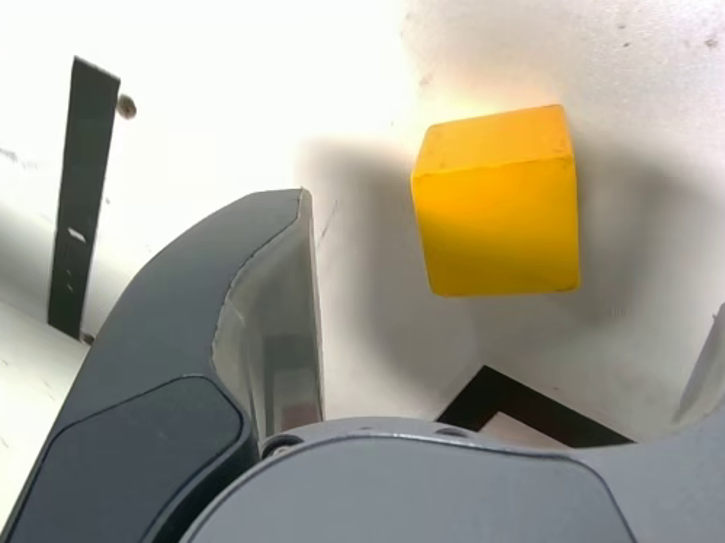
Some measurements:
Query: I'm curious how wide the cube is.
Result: 40 millimeters
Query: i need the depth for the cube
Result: 147 millimeters
